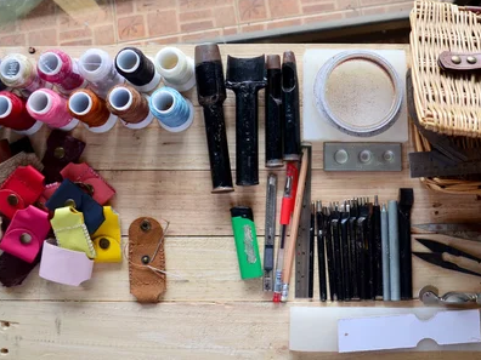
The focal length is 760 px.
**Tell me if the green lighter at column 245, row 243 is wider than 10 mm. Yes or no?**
yes

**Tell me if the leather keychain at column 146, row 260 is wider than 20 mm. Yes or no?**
yes

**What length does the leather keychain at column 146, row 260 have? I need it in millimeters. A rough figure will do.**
94 mm

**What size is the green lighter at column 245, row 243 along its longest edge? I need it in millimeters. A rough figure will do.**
80 mm

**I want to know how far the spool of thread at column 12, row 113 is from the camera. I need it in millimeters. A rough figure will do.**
811 mm

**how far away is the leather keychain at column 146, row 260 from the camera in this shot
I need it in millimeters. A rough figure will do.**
841 mm

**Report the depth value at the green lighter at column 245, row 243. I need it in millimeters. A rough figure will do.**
835 mm

